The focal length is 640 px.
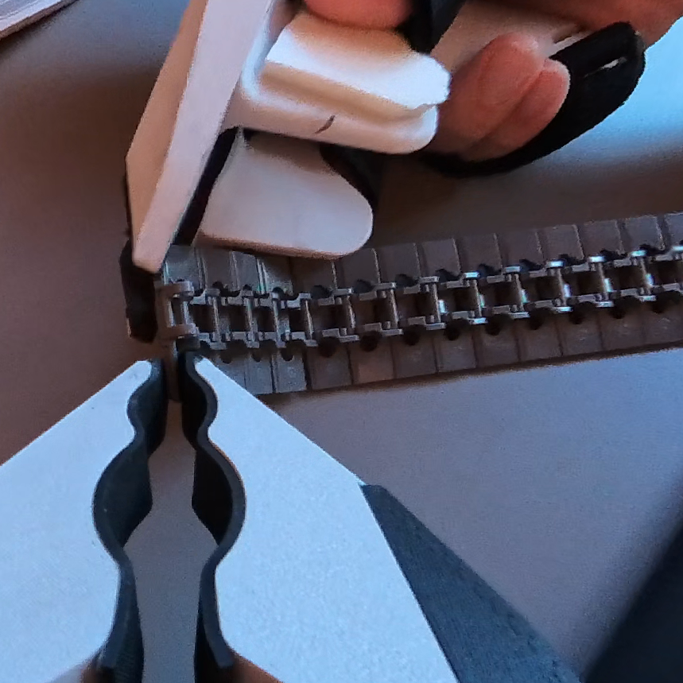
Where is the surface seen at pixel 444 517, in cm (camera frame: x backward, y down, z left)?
(-17.7, 4.8, -2.5)

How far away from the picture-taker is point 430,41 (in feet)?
0.517

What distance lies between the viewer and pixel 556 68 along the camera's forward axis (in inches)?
7.84

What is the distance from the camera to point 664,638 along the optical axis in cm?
15.8

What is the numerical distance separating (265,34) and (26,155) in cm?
11.6

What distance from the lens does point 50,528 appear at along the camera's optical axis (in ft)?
0.257

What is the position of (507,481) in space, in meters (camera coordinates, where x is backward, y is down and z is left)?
(-0.185, 0.039, -0.042)

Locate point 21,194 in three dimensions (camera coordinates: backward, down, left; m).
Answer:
(-0.204, -0.049, 0.107)

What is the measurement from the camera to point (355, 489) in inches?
3.79

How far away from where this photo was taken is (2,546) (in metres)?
0.074

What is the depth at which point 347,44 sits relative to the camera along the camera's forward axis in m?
0.152

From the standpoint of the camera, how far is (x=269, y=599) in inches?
2.93

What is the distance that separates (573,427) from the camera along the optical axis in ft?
0.647
